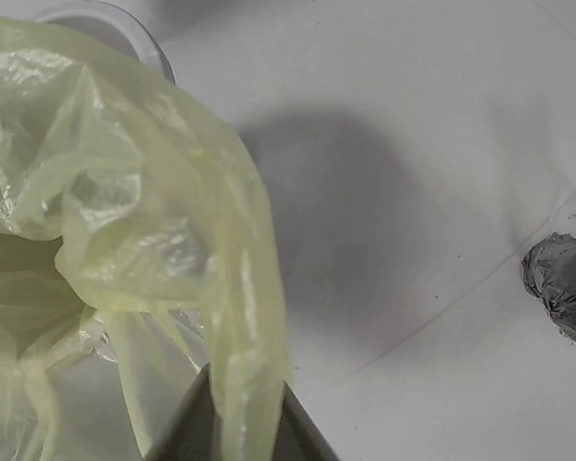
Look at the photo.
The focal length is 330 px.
### Give the depth of point x=380, y=161 relative to the camera. [centimeters] Digits only.
34.7

### From where this photo was taken, how far away is point x=529, y=90? [centimeters] Digits only.
32.2

### What's the camera's distance to point x=271, y=121? [centimeters] Digits only.
37.0

### Compute the depth of point x=472, y=168 in camera coordinates. [centimeters] Digits only.
33.0

### Tell me how far into the scene point x=453, y=191 sits, measured from the camera. [centimeters] Digits only.
33.2

### Is point x=447, y=427 nearer than 46 centimeters to the camera or not? Write 1 for yes and 0 for no.
1

